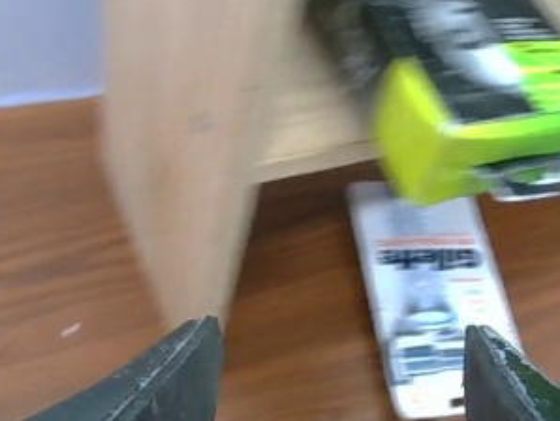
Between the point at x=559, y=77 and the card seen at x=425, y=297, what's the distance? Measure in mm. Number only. 250
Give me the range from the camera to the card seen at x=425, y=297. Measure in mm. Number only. 534
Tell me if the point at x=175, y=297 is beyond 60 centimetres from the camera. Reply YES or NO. NO
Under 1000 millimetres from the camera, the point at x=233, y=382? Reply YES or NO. YES
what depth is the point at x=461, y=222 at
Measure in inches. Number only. 22.9
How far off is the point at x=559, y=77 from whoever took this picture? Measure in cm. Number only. 31.8
